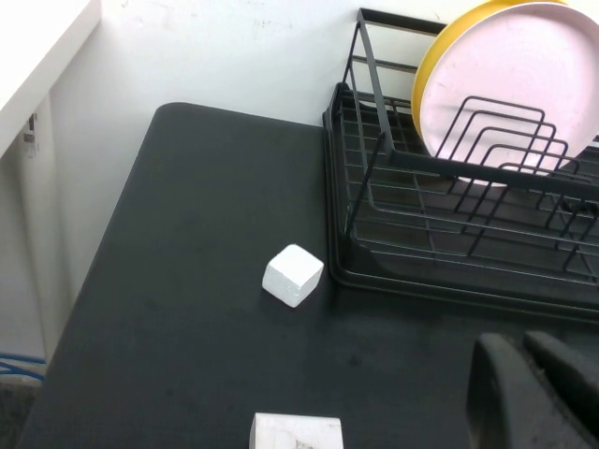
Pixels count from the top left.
Prompt: What's the depth to the spot at pixel column 193, row 49?
Response: about 687 mm

Prompt: What's the z-distance of the spot at pixel column 391, row 357 from the camera?
Response: about 441 mm

Prompt: Need to know if the spot at pixel column 21, row 365 is further from the camera than the spot at pixel column 572, row 91.
Response: yes

